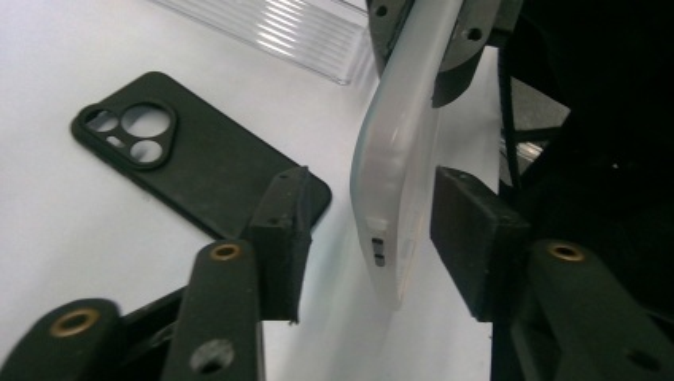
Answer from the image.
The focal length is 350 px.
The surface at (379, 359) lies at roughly 21.0 cm from the camera.
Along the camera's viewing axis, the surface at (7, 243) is 18.4 cm out.
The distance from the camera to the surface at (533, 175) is 35.9 cm.
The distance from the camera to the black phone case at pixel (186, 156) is 22.7 cm.
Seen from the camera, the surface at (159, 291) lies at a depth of 19.4 cm.
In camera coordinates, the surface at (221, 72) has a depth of 28.2 cm.
